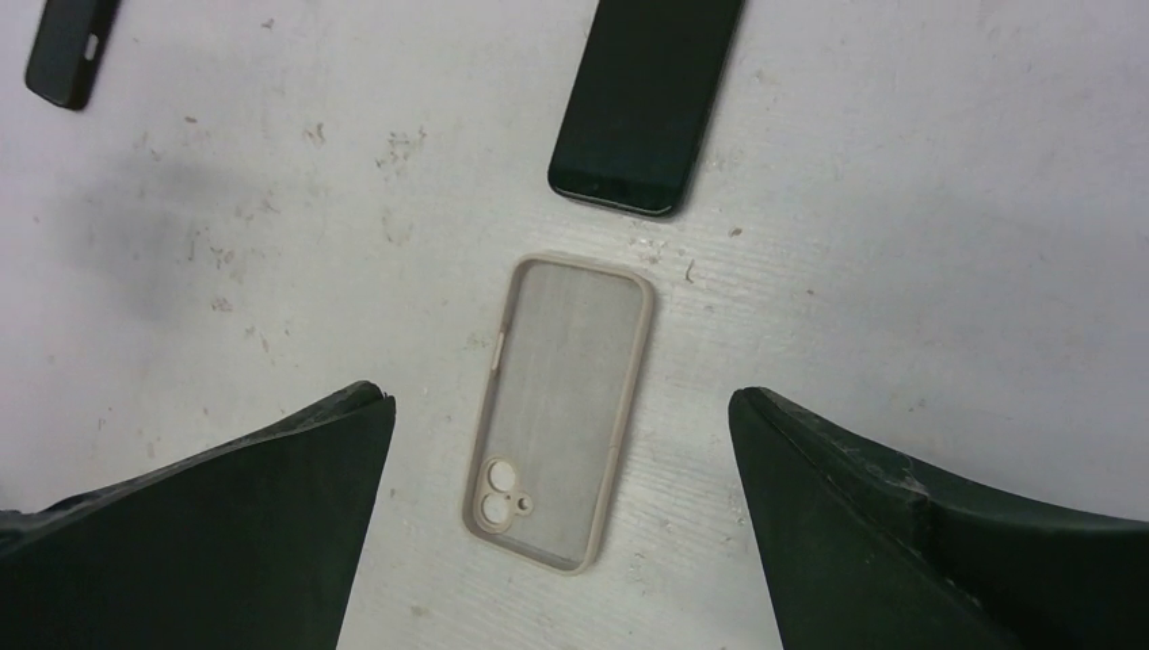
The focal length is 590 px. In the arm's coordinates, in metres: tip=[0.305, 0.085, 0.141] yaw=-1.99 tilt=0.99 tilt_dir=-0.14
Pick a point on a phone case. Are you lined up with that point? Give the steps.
Phone case: pixel (580, 304)
Going straight down, the gripper lands at: (678, 379)
Gap right in the image ≈ -0.049 m
Gap up in the image ≈ 0.037 m
Image right, in the arm's axes = (cos(yaw), sin(yaw)) = (cos(-1.99), sin(-1.99)) = (-0.407, -0.913)
Image up, in the arm's axes = (-sin(yaw), cos(yaw)) = (0.913, -0.407)
Move = gap right × image right + gap up × image up = -0.049 × (-0.407, -0.913) + 0.037 × (0.913, -0.407) = (0.054, 0.030) m
New position = tip + move = (0.305, 0.085) + (0.054, 0.030) = (0.359, 0.115) m
Distance to move = √(0.054² + 0.030²) = 0.062 m
Lined up (within 0.02 m)? 0.062 ≥ 0.02, so no
